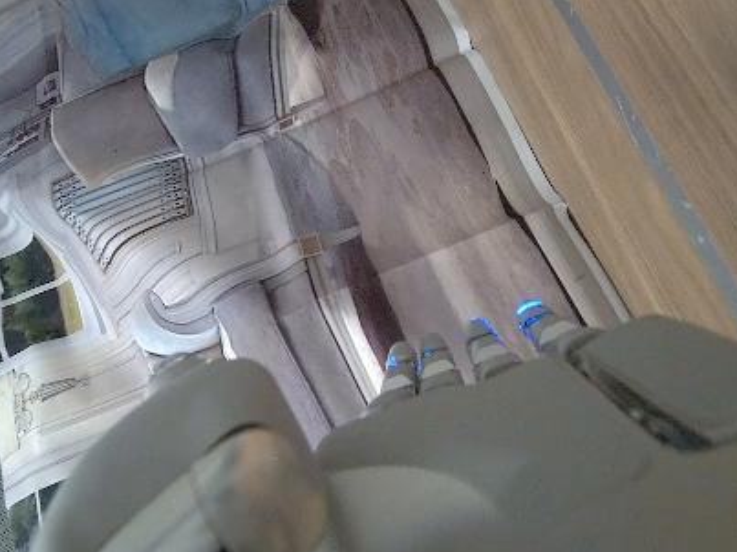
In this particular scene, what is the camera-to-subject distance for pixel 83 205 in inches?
21.09

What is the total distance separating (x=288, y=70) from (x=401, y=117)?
0.17 meters

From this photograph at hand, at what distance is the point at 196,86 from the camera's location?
562 millimetres

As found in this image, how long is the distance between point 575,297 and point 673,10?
9.63 inches

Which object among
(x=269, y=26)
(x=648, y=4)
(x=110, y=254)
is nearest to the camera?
(x=648, y=4)

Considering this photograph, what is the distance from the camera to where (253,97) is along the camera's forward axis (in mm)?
550

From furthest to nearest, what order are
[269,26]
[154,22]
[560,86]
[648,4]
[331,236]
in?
[154,22], [269,26], [331,236], [560,86], [648,4]

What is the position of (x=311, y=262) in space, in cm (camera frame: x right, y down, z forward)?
(-6.3, -1.3, 44.8)

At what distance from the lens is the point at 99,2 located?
2.302ft

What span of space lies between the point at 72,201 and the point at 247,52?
0.984ft

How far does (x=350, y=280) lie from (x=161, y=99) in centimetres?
38.3

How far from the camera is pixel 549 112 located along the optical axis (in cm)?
40.2

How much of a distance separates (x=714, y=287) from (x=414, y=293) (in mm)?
235

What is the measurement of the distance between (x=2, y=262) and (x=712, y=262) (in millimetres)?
916

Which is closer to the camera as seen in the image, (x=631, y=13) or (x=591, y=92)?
(x=631, y=13)

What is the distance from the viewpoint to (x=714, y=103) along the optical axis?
21.5 cm

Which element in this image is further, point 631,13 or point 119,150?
point 119,150

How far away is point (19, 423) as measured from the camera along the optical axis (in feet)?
1.91

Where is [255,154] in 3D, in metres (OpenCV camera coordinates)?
(-0.149, -0.146, 0.535)

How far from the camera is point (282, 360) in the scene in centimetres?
43.4

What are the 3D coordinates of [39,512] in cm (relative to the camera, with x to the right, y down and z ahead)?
(-44.2, 29.3, 53.5)

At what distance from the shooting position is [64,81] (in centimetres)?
66.1

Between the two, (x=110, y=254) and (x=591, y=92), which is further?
(x=110, y=254)
